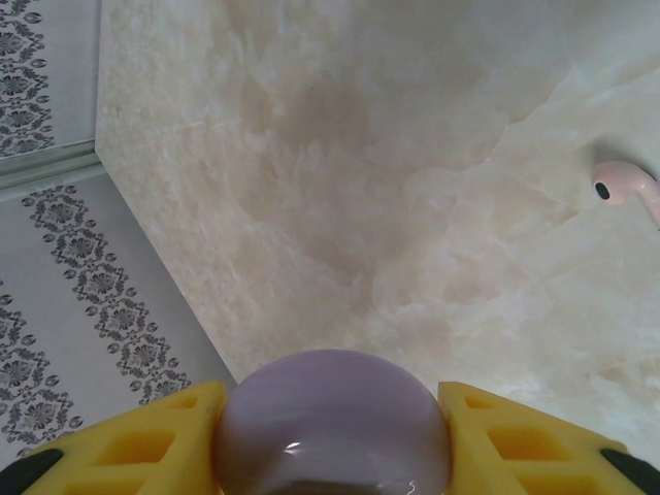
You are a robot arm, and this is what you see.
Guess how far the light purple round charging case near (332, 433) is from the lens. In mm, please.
About 71 millimetres.

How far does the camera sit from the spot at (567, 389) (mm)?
The depth is 196 millimetres.

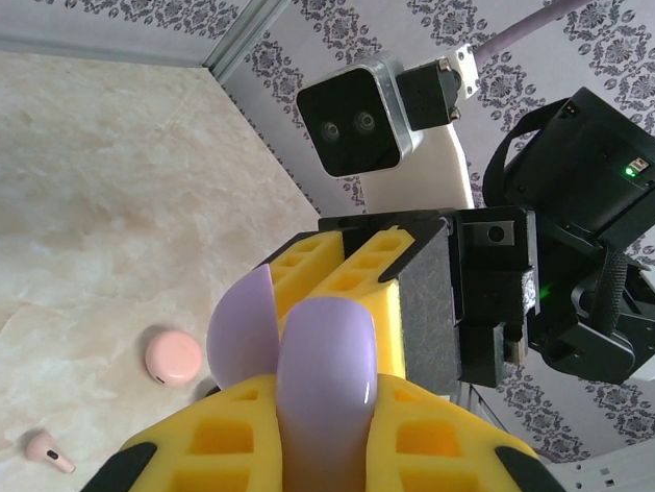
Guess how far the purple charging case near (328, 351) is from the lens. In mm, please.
About 75 millimetres.

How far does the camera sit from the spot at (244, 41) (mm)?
The depth is 722 millimetres.

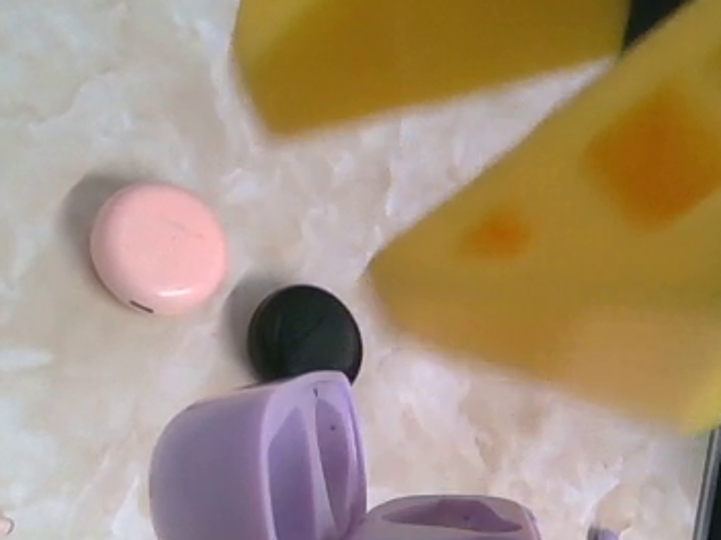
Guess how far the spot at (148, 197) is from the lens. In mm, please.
About 300 millimetres.

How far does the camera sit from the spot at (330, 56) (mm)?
The depth is 97 millimetres.

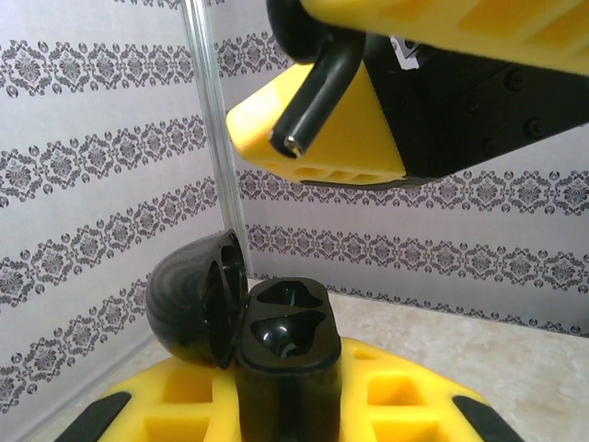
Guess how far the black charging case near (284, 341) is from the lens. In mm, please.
About 76 millimetres.

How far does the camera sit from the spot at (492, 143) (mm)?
The depth is 119 millimetres.

